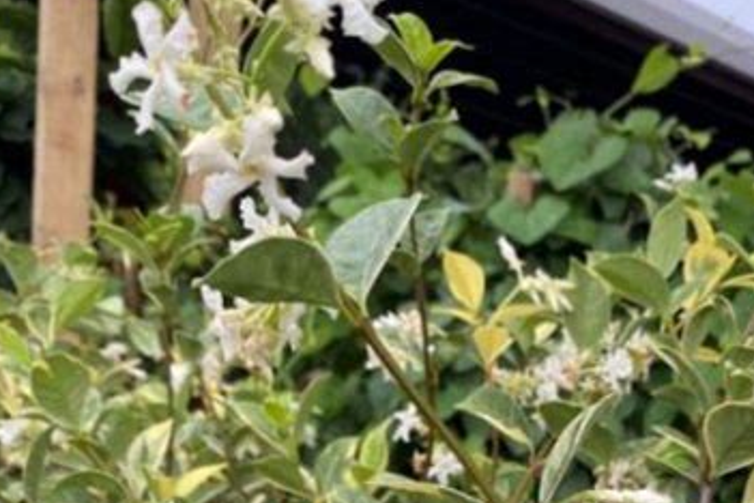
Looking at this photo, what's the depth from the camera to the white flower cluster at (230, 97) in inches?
18.9
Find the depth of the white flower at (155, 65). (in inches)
18.7
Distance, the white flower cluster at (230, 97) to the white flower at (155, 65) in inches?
0.8
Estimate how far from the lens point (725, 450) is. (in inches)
26.4
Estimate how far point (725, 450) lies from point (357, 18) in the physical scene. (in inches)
9.7
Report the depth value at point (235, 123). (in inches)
18.6
